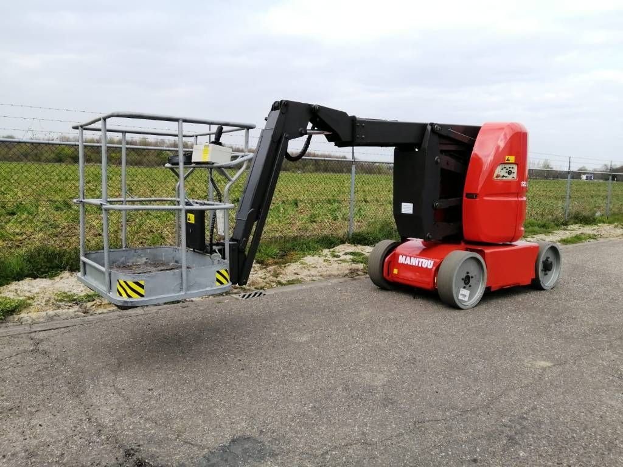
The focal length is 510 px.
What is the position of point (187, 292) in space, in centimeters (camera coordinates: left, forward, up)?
(95, 392, -45)

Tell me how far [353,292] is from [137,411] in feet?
11.9

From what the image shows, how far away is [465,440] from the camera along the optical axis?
304 cm

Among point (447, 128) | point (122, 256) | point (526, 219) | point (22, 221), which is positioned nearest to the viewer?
point (122, 256)

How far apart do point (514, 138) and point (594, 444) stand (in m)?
3.93

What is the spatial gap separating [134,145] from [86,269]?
126 inches

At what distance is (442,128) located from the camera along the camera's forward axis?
5965mm

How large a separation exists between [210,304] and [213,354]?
1.50 metres

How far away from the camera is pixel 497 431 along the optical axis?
316cm

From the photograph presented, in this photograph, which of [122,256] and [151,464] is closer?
[151,464]

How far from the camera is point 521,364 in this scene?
13.9 feet

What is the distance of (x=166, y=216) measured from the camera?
9.61 meters

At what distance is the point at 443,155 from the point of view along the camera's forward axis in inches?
239

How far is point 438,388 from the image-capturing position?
12.2 feet

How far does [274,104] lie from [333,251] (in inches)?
172

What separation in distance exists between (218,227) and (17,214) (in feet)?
20.5

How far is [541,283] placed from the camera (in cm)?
677

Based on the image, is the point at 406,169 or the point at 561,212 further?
the point at 561,212

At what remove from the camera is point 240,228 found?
4.46 meters

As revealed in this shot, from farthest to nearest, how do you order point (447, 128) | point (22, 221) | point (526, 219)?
point (526, 219) → point (22, 221) → point (447, 128)

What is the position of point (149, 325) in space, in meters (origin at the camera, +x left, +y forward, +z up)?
(1.61, 5.05, -0.91)

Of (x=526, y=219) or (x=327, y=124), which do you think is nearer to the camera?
(x=327, y=124)

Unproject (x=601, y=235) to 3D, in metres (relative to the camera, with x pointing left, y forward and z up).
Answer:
(-7.27, 12.77, -0.05)
